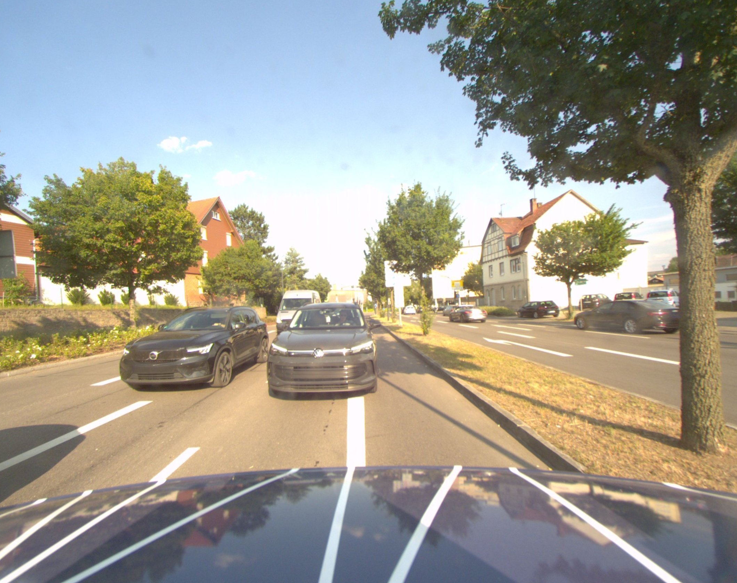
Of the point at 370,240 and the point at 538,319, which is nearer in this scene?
the point at 370,240

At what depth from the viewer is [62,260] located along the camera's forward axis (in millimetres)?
12456

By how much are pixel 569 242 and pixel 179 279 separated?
24802 mm

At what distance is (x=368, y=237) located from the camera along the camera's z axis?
23.3 m

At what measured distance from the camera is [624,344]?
11.5 meters

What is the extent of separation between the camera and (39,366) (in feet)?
28.1

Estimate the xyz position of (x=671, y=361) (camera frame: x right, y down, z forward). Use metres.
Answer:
(7.73, 1.81, 8.42)

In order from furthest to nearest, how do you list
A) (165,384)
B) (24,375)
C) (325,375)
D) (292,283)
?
(292,283), (24,375), (165,384), (325,375)

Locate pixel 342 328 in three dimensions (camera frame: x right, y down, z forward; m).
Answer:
(-0.60, 0.84, 6.95)

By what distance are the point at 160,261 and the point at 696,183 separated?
1852cm

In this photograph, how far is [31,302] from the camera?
19.3 metres

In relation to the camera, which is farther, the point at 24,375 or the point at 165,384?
the point at 24,375

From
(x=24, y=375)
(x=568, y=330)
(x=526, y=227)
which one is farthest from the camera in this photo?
(x=526, y=227)

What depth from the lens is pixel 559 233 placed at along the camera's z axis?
23.6 m

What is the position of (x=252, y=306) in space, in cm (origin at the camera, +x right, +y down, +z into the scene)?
(-1628, 209, 4323)

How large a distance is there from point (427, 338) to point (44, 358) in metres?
12.9

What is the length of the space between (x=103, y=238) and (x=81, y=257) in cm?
110

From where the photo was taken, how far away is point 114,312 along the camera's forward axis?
69.2 feet

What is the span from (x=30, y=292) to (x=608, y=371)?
1176 inches

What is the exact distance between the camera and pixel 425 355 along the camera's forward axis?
9.40m

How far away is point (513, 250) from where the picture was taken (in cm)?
3638

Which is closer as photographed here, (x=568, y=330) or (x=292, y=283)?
(x=568, y=330)

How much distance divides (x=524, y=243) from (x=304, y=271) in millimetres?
32214
